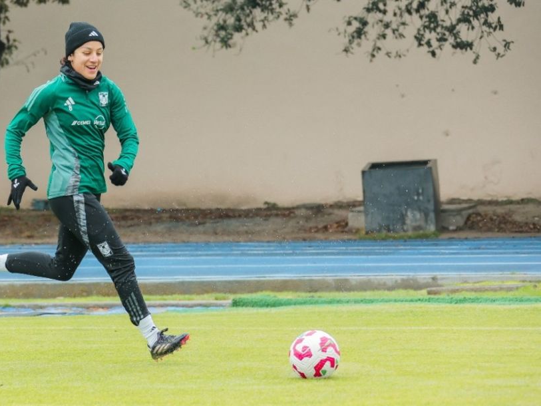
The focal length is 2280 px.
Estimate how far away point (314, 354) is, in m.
11.16
